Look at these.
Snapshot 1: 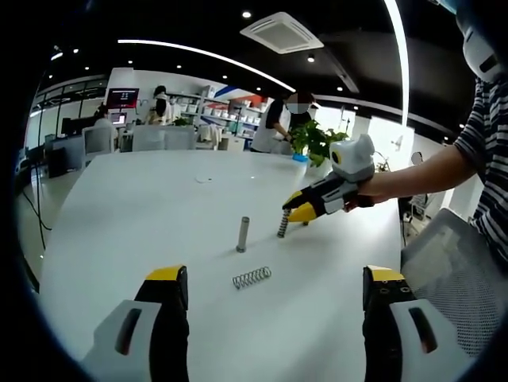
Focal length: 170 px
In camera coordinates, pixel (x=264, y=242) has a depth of 1.0 ft.
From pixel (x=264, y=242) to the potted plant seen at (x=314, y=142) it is 2.4 ft.
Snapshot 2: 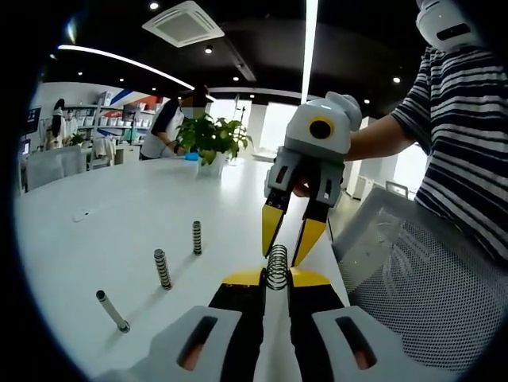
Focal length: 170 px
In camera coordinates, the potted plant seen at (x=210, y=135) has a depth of 2.3 ft.
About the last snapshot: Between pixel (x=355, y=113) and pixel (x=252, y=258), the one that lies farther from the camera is pixel (x=252, y=258).
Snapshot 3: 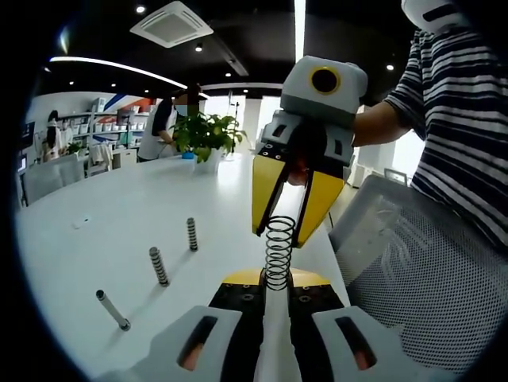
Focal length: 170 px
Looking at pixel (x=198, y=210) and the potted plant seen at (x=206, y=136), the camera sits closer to pixel (x=198, y=210).
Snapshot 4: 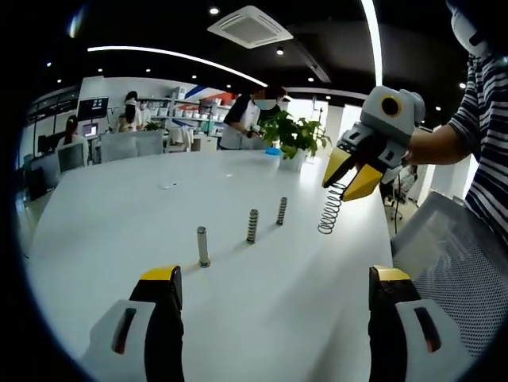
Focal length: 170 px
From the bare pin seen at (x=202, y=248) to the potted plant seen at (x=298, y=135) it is 2.5 ft.
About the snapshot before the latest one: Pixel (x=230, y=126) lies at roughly 2.4 ft from the camera.
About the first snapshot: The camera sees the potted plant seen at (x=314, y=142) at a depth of 2.8 ft.
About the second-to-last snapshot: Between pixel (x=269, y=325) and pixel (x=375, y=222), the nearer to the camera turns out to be pixel (x=269, y=325).
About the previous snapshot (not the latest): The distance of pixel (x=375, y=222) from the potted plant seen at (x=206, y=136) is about 2.4 ft.
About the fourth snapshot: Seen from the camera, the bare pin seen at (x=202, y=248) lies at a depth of 0.6 ft.
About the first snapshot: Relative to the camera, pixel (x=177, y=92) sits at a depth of 10.8 ft.
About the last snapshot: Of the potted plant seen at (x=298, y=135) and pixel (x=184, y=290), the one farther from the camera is the potted plant seen at (x=298, y=135).
